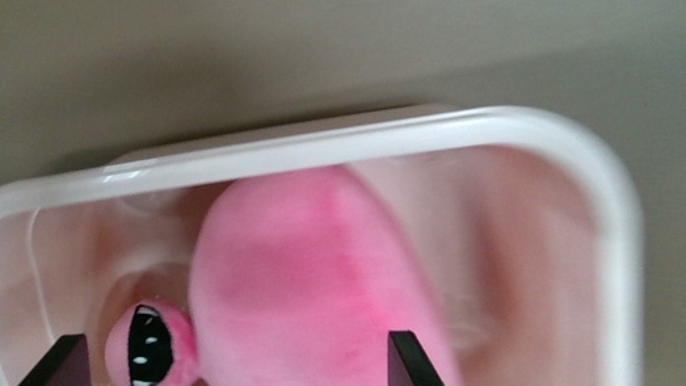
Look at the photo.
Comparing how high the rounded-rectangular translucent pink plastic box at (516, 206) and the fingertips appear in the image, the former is higher.
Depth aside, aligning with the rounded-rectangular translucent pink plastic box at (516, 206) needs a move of 172 mm right and 8 mm up.
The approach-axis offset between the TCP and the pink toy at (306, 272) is 101 mm.
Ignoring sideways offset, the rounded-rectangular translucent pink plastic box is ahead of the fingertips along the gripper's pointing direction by 168 mm.
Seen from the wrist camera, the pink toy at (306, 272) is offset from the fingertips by 29 mm right.
